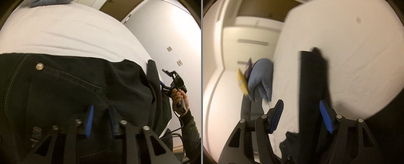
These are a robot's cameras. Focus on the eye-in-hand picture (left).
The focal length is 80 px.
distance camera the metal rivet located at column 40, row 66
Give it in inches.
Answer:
The estimated depth of the metal rivet located at column 40, row 66 from the camera is 3.4 in.
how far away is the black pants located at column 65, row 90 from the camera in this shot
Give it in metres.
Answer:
Looking through the camera, the black pants located at column 65, row 90 is about 0.097 m away.
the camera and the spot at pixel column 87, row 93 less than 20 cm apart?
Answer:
Yes
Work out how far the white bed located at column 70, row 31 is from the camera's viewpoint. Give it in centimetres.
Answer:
The white bed located at column 70, row 31 appears at a camera distance of 15.9 cm.
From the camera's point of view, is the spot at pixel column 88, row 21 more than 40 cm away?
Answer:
No
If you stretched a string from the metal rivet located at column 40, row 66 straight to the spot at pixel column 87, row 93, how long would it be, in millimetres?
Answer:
Straight-line distance, the metal rivet located at column 40, row 66 to the spot at pixel column 87, row 93: 86 mm.
